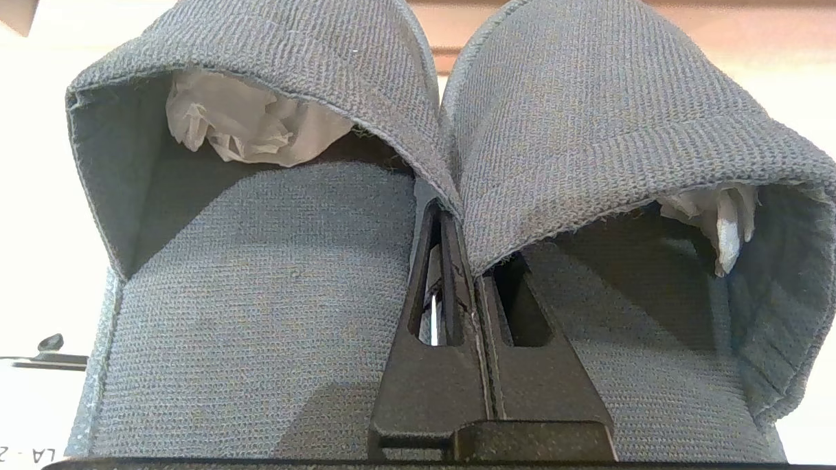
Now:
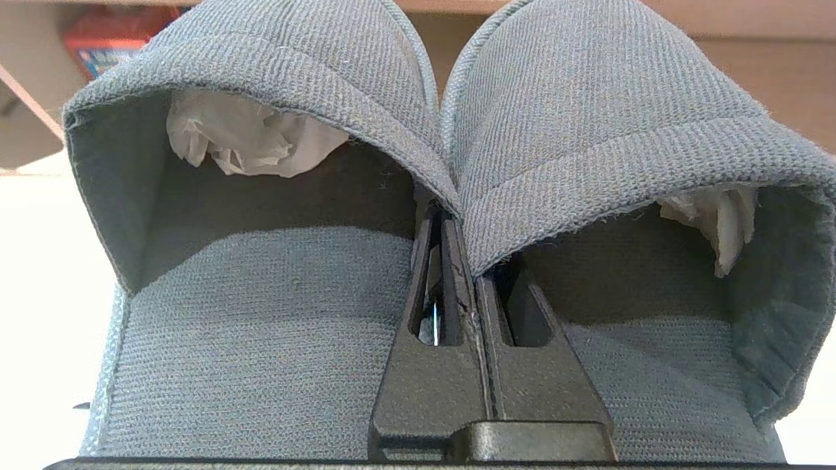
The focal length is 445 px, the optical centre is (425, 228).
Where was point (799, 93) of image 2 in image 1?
out of view
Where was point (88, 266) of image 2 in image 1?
[30, 163]
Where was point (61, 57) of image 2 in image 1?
out of view
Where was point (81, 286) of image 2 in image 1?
[27, 187]
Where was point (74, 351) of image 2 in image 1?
[38, 260]
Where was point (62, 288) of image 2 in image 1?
[6, 189]
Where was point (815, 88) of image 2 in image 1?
out of view
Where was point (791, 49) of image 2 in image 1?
out of view
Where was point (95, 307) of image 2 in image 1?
[50, 211]
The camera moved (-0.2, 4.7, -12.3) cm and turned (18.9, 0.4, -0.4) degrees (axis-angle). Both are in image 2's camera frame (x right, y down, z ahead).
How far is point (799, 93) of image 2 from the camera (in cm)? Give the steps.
Same point in image 1: out of view, so can't triangulate
Depth by eye ≈ 89.3 cm
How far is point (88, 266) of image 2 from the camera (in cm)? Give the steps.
Same point in image 1: (30, 163)
Lens distortion: small
Without the rotation = (30, 163) rotated by (-18.9, -0.4, 0.4) degrees = (22, 308)
Shift in x = 22 − 88 = -66 px
Pixels from centre = 22 − 425 = -403 px
Depth = (focal length × move right − pixels from centre × move ahead) / shift = (445 × (-0.2) − (-403) × (-12.3)) / (-66) = (-89 − 4956.9) / (-66) = -5045.9 / (-66) = 76.5 cm
